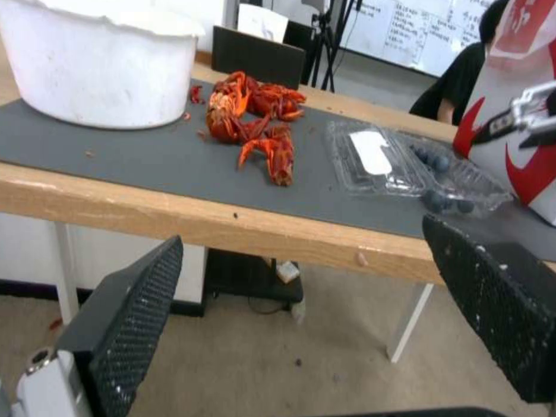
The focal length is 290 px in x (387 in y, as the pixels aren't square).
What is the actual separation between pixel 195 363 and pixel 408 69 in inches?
108.37

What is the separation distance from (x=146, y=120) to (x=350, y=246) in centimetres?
25.5

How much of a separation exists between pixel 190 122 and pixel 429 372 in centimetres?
130.8

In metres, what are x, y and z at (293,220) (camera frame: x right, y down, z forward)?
(0.014, 0.008, 0.269)

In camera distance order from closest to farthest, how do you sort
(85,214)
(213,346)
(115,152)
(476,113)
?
(85,214), (115,152), (476,113), (213,346)

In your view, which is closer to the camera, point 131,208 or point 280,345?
point 131,208

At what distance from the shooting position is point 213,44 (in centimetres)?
70.3

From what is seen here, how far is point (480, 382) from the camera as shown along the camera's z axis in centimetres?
128.3

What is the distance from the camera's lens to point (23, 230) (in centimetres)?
99.5

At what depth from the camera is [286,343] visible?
118.2 cm

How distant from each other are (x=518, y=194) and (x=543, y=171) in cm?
4.5

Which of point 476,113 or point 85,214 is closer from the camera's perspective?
point 85,214

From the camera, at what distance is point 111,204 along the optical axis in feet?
0.757

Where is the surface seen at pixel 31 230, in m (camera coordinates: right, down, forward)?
(-0.863, 0.057, 0.994)

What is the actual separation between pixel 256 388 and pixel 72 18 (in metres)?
0.967

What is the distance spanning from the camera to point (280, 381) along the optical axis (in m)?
1.051

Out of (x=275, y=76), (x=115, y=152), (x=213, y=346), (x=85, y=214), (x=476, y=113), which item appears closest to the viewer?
(x=85, y=214)

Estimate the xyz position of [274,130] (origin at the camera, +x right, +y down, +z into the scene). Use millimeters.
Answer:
(-4, -79, 394)

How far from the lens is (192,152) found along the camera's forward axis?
1.077 feet

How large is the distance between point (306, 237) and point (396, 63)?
291.9 centimetres

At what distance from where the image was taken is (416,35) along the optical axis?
264.9 centimetres

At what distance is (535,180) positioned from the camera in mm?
446

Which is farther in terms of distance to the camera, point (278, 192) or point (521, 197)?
point (521, 197)
